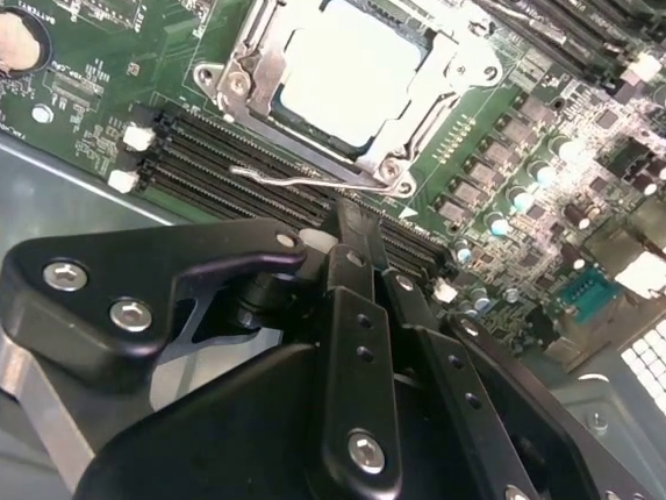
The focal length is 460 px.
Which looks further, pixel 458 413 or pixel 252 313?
pixel 252 313

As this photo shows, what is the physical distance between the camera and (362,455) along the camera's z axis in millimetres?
62

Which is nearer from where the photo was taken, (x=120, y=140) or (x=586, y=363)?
(x=120, y=140)

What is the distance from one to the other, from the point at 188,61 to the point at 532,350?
0.717 ft

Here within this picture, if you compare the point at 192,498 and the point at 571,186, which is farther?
the point at 571,186

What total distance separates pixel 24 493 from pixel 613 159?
401mm

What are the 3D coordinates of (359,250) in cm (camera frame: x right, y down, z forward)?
(0.8, 0.0, 13.4)

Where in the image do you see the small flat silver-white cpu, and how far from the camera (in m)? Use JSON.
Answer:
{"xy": [349, 71], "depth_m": 0.172}

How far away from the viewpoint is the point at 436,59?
17.2 cm

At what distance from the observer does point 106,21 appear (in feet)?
0.550

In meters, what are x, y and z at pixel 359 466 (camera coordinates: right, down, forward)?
(0.004, 0.029, 0.061)

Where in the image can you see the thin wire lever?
(296, 181)

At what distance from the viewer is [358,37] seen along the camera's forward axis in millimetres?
166

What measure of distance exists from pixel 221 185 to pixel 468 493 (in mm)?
164

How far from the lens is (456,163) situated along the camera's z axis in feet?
0.661

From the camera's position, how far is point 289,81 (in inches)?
6.83

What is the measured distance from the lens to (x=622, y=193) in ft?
0.692

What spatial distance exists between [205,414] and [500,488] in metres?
0.044

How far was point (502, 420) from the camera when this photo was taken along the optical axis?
0.100 m
